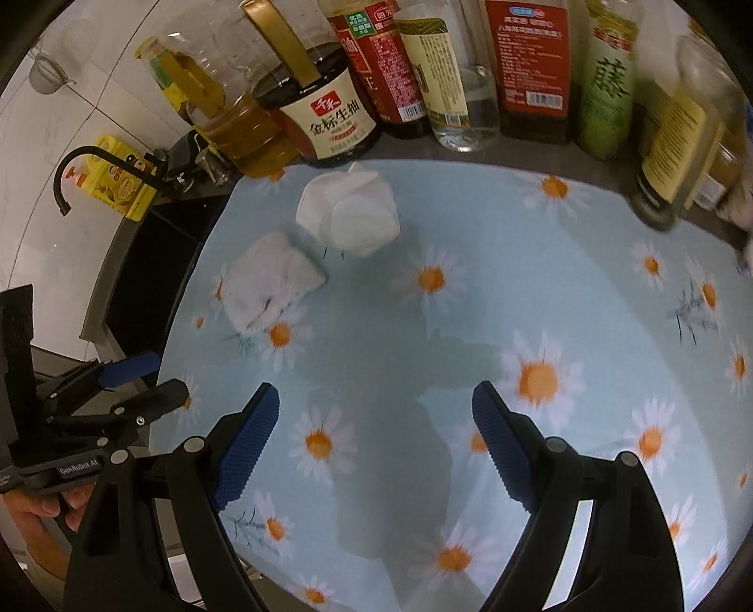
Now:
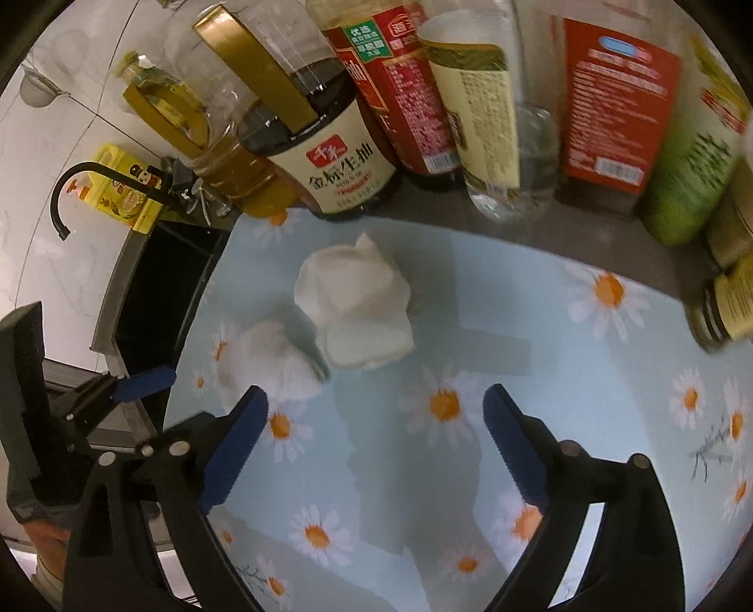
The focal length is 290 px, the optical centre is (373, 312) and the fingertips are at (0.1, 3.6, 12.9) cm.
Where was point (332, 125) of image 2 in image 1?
[331, 84]
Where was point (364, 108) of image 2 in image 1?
[354, 74]
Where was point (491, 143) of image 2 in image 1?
[444, 82]
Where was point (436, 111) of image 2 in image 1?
[406, 71]
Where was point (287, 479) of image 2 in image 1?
[287, 387]
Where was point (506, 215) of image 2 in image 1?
[465, 148]
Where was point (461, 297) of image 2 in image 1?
[437, 204]
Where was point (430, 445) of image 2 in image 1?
[423, 314]
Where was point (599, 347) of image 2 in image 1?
[555, 226]
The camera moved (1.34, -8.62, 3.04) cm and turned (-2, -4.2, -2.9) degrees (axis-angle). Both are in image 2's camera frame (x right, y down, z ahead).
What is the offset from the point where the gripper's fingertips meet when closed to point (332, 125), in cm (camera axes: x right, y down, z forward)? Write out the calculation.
Match in image 1: (331, 84)
Lens distortion: too large to triangulate
Depth ≈ 15.4 cm
Right of the camera ≈ -2.6 cm
Down from the camera ≈ -11.8 cm
From the fingertips = (right, down, depth) − fingertips = (-2.6, -11.8, 15.4) − (0.1, 3.6, 12.9) = (-2.7, -15.4, 2.5) cm
Between the fingers? no
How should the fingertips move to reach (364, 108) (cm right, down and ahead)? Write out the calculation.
Match in image 1: (354, 74)
Lens distortion: too large to triangulate
Depth ≈ 15.9 cm
Right of the camera ≈ -0.6 cm
Down from the camera ≈ -13.7 cm
From the fingertips = (right, down, depth) − fingertips = (-0.6, -13.7, 15.9) − (0.1, 3.6, 12.9) = (-0.7, -17.3, 3.0) cm
Between the fingers? no
